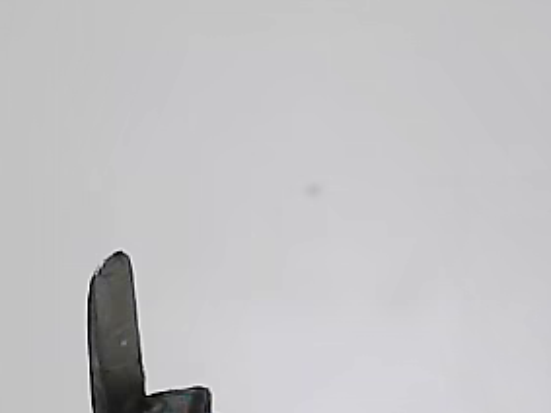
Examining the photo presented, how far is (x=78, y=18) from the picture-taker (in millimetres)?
330

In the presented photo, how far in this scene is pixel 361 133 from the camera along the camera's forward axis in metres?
0.311

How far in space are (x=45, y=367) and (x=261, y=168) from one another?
6.7 cm

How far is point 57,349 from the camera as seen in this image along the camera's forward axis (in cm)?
29.6

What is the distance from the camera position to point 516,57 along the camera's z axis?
31.5 cm

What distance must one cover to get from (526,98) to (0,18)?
132 mm

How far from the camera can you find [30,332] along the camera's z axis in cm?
29.8

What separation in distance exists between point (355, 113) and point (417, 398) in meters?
0.069

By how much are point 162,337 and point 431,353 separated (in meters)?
0.059

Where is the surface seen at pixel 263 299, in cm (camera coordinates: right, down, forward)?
(-0.3, 2.0, 29.7)

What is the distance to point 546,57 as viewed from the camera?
0.314 metres

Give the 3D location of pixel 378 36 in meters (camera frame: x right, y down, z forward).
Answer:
(0.025, -0.041, 0.320)

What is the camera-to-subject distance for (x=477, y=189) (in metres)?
0.302

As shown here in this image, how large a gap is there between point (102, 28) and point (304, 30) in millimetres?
50

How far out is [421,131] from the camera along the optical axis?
309 mm

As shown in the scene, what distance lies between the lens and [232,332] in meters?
0.294

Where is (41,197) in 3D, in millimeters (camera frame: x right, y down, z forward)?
(-55, -2, 312)

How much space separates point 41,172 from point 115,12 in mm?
46
